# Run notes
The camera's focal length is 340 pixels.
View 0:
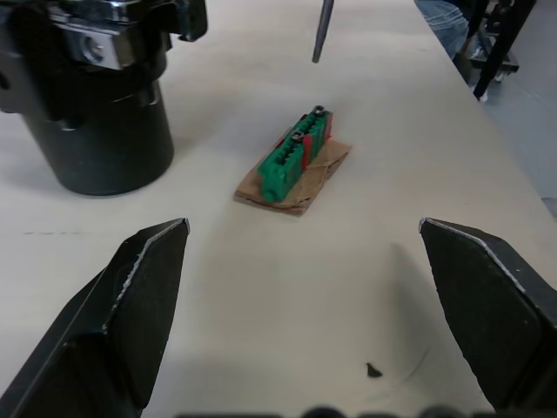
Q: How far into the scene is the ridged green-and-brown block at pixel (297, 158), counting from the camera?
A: 12.5 cm
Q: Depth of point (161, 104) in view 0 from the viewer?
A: 13.0 cm
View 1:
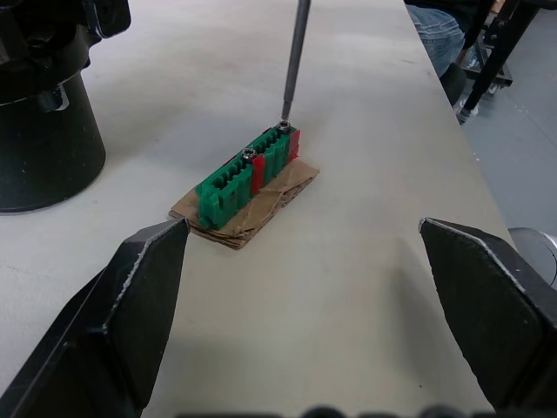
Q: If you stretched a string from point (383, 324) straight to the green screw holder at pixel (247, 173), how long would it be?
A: 6.0 cm
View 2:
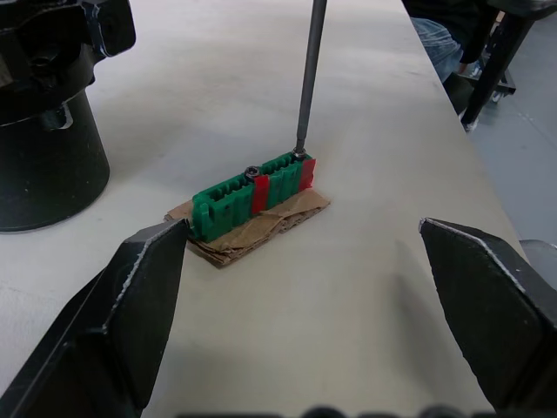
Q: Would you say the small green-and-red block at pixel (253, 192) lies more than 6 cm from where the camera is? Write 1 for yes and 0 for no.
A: 1
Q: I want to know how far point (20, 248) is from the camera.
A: 10.3 cm
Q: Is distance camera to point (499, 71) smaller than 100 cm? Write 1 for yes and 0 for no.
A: 1
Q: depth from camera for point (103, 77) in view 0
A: 9.8 cm
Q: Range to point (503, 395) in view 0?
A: 6.4 cm
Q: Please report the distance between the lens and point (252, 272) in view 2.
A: 10.4 cm
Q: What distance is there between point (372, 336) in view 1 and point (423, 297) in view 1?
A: 2.1 cm
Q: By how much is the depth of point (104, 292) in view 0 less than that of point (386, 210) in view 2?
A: 6.4 cm
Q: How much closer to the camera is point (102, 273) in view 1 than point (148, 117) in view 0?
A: 5.6 cm
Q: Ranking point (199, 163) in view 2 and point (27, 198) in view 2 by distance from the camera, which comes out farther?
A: point (199, 163) in view 2
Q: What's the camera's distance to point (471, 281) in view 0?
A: 7.6 cm
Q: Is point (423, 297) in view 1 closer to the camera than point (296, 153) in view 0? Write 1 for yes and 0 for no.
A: 1
